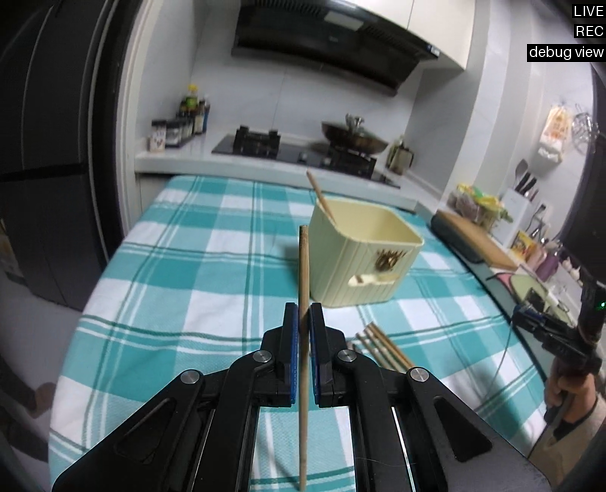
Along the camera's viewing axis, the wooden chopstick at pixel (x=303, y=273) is 14.2 cm out.
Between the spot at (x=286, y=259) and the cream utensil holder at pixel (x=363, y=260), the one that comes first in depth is the cream utensil holder at pixel (x=363, y=260).
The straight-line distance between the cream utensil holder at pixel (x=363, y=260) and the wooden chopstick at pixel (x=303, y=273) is 17.9 cm.
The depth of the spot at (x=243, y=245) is 42.3 cm.
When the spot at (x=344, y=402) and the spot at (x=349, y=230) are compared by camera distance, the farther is the spot at (x=349, y=230).
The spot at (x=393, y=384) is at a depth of 6.0 cm.
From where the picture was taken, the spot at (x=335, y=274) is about 31.2 cm away.
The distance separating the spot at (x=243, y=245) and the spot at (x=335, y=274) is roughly 19.3 cm.
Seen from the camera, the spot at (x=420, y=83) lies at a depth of 100.5 cm.
